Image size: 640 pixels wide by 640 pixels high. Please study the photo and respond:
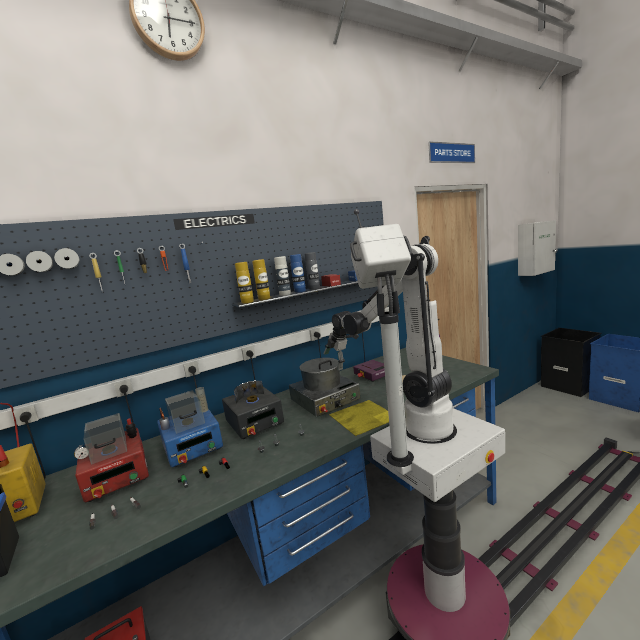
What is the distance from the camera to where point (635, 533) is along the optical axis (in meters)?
1.856

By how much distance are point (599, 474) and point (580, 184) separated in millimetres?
2587

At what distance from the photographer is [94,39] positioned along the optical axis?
139.8cm

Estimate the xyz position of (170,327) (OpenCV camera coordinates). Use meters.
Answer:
(-0.723, 0.036, 1.667)

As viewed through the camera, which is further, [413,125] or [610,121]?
[610,121]

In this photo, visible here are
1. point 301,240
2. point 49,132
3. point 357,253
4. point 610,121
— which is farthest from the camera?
point 610,121

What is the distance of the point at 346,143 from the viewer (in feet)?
6.816

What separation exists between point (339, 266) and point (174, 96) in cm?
118.7

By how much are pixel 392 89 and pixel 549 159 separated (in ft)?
6.603

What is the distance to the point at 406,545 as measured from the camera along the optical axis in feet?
5.807

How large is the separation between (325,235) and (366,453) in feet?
4.282

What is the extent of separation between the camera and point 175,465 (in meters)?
1.410

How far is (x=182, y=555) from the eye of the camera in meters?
1.853

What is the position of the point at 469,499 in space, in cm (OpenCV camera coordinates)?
(87.7, 105.3, 202.3)

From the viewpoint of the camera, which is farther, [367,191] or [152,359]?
[367,191]

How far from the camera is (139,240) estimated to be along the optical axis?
1554 millimetres

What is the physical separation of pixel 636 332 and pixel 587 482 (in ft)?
5.757

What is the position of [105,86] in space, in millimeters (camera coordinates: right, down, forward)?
(-892, -971, 1435)

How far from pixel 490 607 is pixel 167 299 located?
1.878 metres

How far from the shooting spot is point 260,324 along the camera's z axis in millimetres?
1911

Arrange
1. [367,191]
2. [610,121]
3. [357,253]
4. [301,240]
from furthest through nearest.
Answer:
[610,121], [367,191], [301,240], [357,253]

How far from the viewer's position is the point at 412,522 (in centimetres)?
190.5
